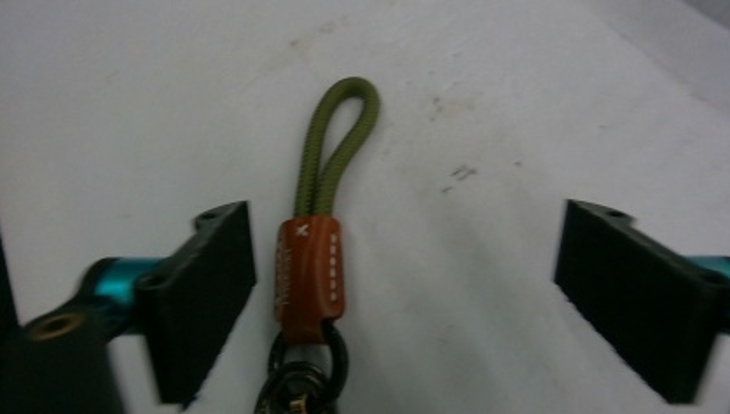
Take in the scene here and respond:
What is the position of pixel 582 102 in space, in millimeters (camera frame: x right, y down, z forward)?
(87, -42, 151)

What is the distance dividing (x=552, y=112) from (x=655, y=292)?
0.100 metres

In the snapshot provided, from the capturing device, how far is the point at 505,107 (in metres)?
0.153

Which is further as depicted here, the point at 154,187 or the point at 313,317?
the point at 154,187

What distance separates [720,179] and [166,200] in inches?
8.01

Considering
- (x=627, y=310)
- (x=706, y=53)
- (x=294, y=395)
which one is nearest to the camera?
(x=627, y=310)

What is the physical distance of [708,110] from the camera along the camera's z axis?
146 mm

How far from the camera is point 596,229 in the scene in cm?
8.3

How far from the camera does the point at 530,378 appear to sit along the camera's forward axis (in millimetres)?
113

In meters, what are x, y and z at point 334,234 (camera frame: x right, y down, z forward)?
(-0.010, 0.009, 0.123)

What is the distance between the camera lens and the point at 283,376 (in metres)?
0.112

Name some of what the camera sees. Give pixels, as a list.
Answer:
- green cord keychain (322, 213)

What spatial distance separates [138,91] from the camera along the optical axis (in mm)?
168

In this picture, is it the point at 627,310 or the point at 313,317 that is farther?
the point at 313,317

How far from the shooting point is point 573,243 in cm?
9.1

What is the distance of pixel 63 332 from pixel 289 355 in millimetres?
74

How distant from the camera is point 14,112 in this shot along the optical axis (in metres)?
0.168

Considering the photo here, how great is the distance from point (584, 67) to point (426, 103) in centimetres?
6.9
